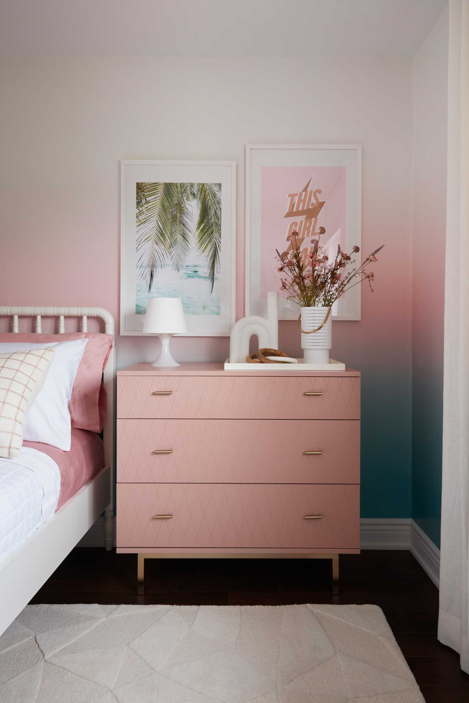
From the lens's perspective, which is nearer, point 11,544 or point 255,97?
point 11,544

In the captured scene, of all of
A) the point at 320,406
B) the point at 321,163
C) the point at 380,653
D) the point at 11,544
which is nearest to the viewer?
the point at 11,544

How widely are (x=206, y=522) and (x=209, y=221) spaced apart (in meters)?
1.44

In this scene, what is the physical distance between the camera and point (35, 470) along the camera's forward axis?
151cm

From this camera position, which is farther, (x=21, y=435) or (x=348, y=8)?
(x=348, y=8)

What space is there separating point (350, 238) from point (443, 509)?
4.45 ft

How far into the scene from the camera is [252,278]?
2354 mm

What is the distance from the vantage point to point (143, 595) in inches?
74.3

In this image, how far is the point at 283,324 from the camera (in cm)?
238

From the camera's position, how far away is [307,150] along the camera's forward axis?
2320 mm

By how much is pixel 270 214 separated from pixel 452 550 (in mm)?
1670

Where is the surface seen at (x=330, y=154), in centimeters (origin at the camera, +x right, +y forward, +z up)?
(48, 232, 99)

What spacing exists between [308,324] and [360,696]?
1.31 meters

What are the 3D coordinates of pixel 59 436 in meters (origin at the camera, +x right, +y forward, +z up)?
(-0.68, 1.79, -0.33)

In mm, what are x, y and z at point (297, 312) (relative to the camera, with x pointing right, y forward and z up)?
(321, 2355, 198)

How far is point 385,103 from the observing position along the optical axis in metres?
2.33

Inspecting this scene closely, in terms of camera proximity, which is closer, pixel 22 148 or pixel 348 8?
pixel 348 8

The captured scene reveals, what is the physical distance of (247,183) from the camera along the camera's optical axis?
233 centimetres

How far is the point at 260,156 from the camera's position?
232 cm

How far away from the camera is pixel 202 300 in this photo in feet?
7.72

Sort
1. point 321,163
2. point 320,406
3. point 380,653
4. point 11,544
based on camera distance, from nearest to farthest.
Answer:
1. point 11,544
2. point 380,653
3. point 320,406
4. point 321,163

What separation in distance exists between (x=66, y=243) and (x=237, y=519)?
1.59 meters

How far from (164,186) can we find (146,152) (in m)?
0.20
